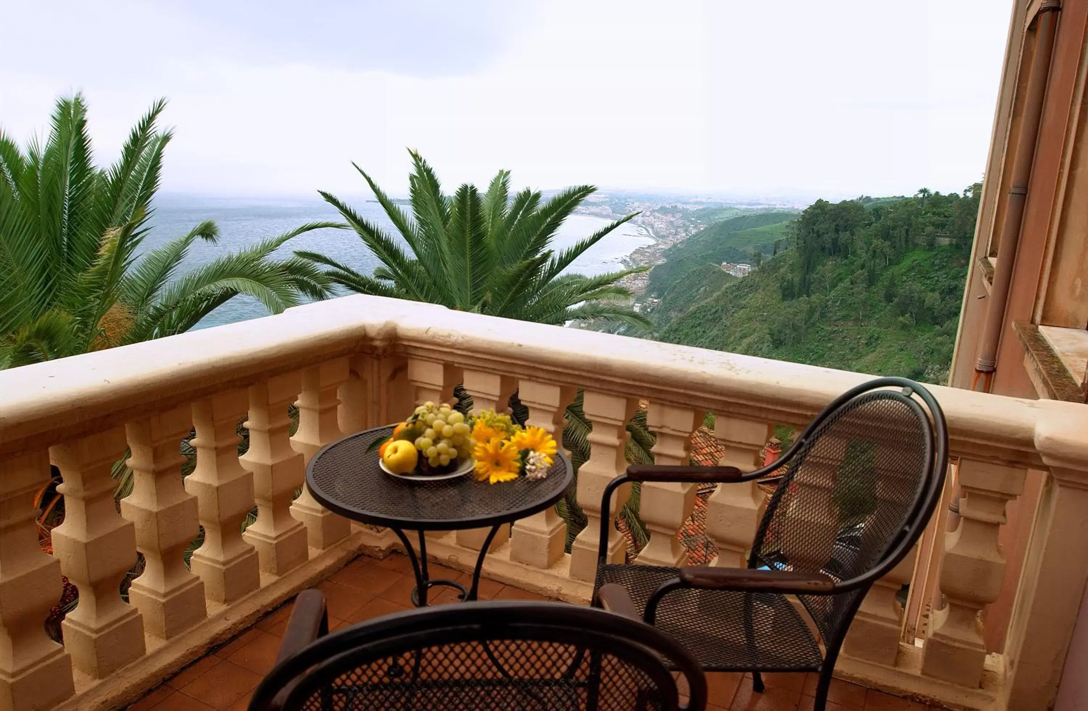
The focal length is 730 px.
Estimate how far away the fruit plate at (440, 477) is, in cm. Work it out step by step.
Edges: (378, 467), (474, 465)
True span ≈ 23.3 cm
Span in pixels = √((474 − 378)² + (467 − 465)²) = 96 px
Depth = focal length × true span / span in pixels = 730 × 23.3 / 96 = 177.2 cm
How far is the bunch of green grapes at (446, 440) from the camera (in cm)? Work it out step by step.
Edges: (431, 401), (432, 469)
True span ≈ 16.3 cm
Span in pixels = √((432 − 431)² + (469 − 401)²) = 68 px
Depth = focal length × true span / span in pixels = 730 × 16.3 / 68 = 175.0 cm
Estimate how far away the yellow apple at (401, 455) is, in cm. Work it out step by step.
Edges: (380, 457), (418, 457)
True span ≈ 9.1 cm
Span in pixels = 418 − 380 = 38 px
Depth = focal length × true span / span in pixels = 730 × 9.1 / 38 = 174.8 cm
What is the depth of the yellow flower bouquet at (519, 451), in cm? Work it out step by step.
Edges: (471, 452), (557, 452)
True span ≈ 21.3 cm
Span in pixels = 557 − 471 = 86 px
Depth = focal length × true span / span in pixels = 730 × 21.3 / 86 = 180.8 cm
